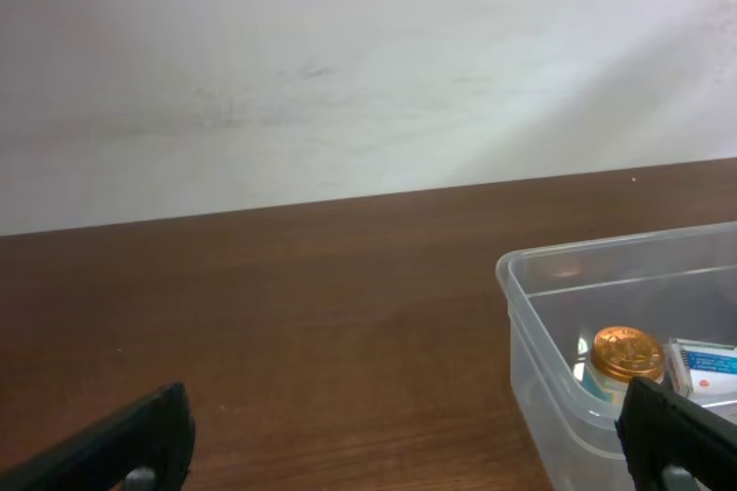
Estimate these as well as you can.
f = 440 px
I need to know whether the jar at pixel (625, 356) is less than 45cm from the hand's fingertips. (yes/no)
Yes

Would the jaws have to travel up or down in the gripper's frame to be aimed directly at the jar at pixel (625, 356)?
down

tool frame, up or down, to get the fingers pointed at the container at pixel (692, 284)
down

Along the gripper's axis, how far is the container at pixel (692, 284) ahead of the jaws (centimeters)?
19.6

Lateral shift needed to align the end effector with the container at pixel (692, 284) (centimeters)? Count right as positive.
19.9

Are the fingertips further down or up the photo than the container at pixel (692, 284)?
Down

